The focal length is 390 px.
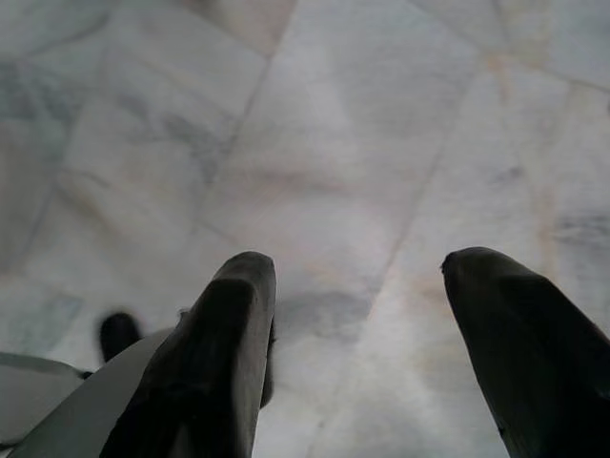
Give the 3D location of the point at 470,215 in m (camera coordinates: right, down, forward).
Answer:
(0.272, -0.015, 0.635)

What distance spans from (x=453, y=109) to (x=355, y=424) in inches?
21.30

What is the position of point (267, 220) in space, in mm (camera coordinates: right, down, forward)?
(-63, -6, 635)

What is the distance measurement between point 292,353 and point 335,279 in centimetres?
14.2

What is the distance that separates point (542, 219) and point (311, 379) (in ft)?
1.537

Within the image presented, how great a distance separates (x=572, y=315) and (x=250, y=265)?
0.062 m

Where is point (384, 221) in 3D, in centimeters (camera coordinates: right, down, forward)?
(12.9, -0.4, 63.2)

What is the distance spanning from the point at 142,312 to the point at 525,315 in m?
0.655

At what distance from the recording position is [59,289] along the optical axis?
63.7 cm

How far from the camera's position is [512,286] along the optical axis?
0.241 feet

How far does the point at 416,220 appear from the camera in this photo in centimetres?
63.3

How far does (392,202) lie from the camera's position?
2.074ft

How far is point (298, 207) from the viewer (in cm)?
63.4

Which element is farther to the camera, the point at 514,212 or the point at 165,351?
the point at 514,212

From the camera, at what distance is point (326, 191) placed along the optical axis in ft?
2.076

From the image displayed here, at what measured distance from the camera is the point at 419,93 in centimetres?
63.0

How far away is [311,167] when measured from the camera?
0.633m

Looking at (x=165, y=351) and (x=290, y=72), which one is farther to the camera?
(x=290, y=72)

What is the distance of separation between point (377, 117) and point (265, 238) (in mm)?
269

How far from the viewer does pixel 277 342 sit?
635 mm
